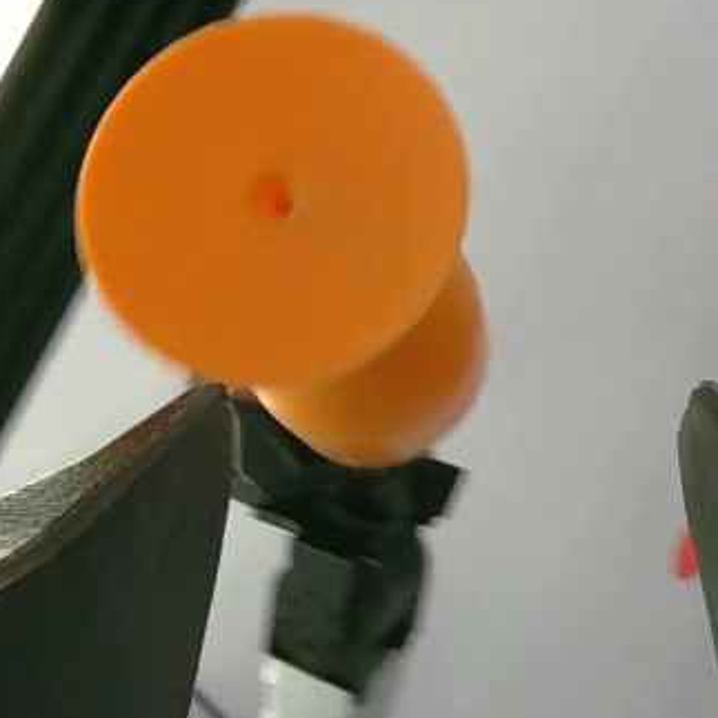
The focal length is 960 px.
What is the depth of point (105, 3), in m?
2.44
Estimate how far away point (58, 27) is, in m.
2.34
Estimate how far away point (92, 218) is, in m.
0.18
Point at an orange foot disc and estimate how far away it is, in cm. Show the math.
Position in the image: (272, 178)
Edges: (138, 338), (413, 63)
Apparent size = √((413 − 138)² + (338 − 63)²) = 389 px
True size ≈ 7.2 cm
Distance from the camera = focal length × true size / apparent size = 960 × 7.2 / 389 = 17.8 cm
